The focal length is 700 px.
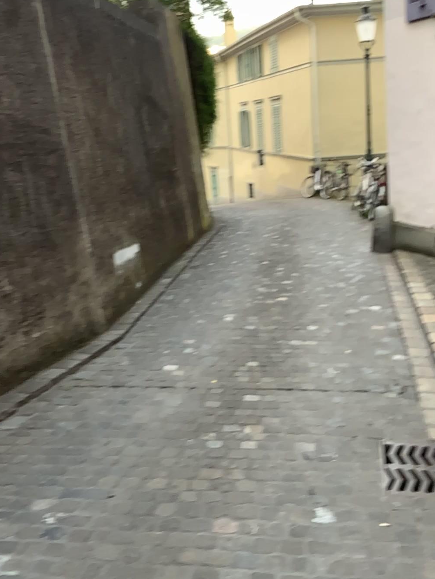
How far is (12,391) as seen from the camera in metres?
4.15

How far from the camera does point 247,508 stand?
2.81 meters

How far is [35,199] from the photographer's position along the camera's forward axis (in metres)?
4.63

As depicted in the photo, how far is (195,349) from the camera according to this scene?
4881 mm

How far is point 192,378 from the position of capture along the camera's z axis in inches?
170

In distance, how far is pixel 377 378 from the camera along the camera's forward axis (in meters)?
4.16

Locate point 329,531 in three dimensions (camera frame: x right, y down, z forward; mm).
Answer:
(409, 885, 2623)

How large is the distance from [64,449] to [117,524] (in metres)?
0.78

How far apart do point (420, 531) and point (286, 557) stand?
51 cm

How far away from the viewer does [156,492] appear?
2.97 m

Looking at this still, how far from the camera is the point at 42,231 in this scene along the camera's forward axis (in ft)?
15.4

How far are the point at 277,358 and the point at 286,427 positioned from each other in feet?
3.45

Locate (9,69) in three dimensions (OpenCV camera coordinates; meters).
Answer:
(-1.33, -1.41, 4.42)

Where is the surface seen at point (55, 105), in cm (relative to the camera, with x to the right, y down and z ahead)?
(-116, -131, 492)

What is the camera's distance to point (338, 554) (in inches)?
97.9
